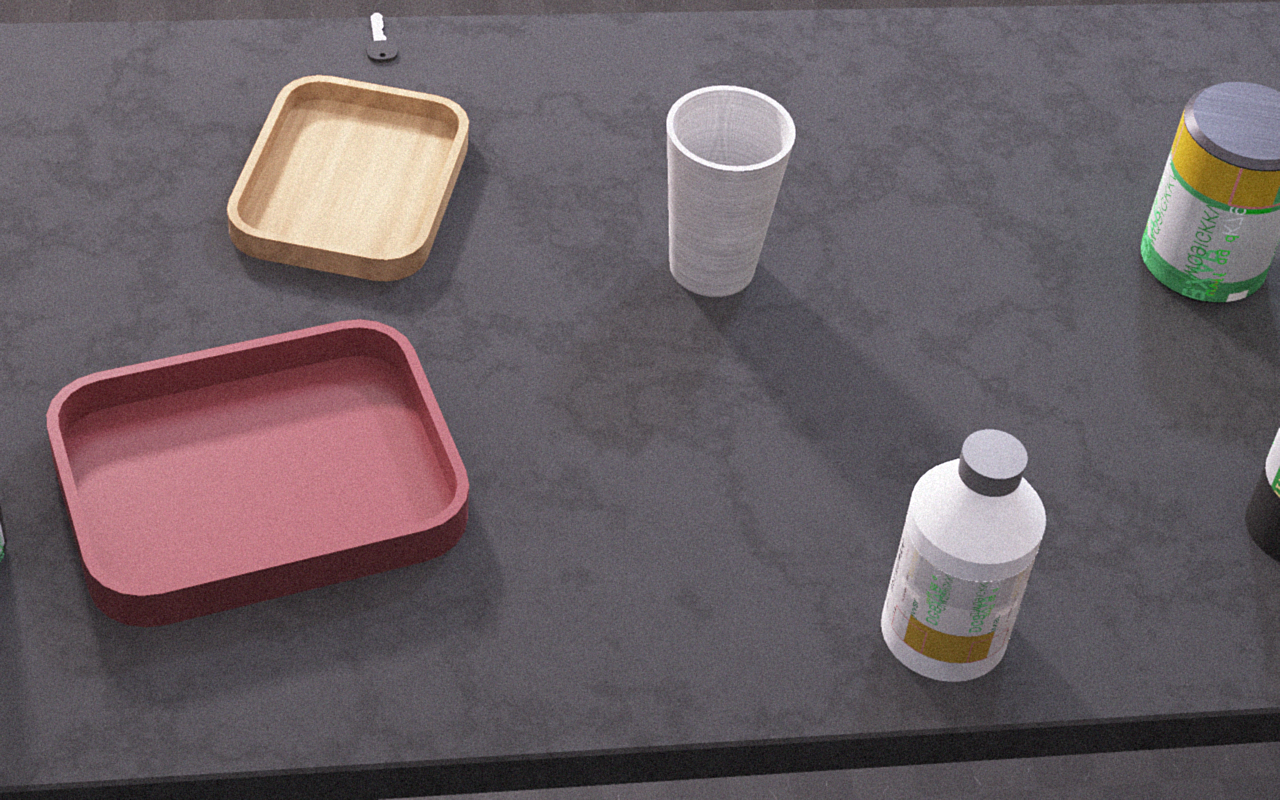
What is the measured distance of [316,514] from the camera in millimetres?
1162

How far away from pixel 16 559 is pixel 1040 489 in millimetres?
528

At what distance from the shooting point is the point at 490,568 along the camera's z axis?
1151 millimetres

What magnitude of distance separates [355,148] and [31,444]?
0.926ft

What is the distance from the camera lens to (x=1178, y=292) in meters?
1.319

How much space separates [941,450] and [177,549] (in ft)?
1.328

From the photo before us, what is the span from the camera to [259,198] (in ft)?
4.321

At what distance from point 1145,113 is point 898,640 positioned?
471 millimetres

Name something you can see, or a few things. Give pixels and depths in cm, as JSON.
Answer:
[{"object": "can", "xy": [1219, 196], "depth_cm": 126.2}, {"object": "tray", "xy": [349, 178], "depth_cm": 133.4}]

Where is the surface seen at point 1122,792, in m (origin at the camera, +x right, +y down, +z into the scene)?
(0.463, 0.377, 2.197)

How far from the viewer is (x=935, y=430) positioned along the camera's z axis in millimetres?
1238

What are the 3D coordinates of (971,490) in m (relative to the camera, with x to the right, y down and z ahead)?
(0.152, 0.042, 1.052)

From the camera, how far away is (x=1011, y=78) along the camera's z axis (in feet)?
4.753

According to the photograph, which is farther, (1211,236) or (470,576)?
(1211,236)

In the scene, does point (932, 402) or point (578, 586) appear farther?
point (932, 402)

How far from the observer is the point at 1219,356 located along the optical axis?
1.293m

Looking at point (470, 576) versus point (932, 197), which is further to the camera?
point (932, 197)

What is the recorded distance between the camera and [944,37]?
4.830 ft
